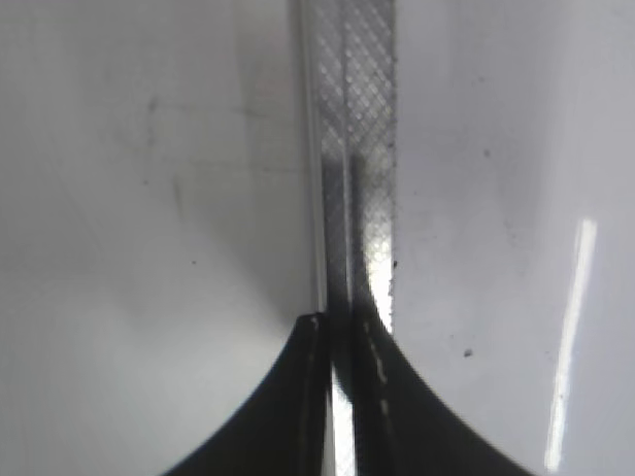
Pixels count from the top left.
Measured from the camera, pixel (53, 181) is 110 mm away.
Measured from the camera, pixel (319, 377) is 91 mm away.
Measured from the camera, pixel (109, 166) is 111 mm away.
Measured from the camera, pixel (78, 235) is 116 mm away.
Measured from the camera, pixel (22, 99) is 104 mm away.
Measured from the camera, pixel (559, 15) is 105 mm away.
